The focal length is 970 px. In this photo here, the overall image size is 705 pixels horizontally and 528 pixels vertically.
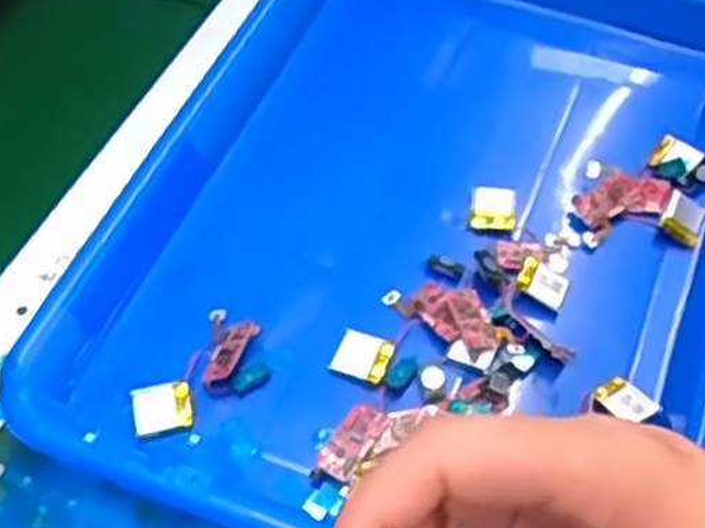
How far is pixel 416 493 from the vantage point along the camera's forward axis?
221mm

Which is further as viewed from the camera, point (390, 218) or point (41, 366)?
point (390, 218)

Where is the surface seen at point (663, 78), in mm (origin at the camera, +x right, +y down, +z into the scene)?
(153, -91, 473)

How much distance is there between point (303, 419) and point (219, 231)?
0.09 meters

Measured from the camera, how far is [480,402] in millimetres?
366

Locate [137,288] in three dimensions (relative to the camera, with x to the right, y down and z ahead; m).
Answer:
(-0.085, 0.010, 0.390)

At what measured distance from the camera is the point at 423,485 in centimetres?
22.1

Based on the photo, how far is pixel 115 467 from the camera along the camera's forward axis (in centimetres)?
33.5

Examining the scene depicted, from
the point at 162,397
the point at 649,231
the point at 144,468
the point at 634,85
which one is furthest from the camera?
the point at 634,85

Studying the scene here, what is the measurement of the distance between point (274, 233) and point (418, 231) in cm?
6.2

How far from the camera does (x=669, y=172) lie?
1.426ft

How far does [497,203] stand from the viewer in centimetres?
42.2

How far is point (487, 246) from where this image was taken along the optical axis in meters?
0.41

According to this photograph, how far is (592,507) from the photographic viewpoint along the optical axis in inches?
8.45

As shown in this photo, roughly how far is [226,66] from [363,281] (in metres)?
0.12

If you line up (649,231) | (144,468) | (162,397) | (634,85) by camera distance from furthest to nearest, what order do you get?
(634,85), (649,231), (162,397), (144,468)

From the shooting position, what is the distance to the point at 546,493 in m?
0.22

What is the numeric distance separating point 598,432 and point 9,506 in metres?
0.23

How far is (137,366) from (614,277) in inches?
7.88

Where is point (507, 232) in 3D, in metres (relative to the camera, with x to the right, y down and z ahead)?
(0.067, -0.014, 0.420)

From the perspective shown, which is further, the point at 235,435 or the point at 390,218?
the point at 390,218

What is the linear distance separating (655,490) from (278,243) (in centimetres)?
23.8

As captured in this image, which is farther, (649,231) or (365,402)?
(649,231)
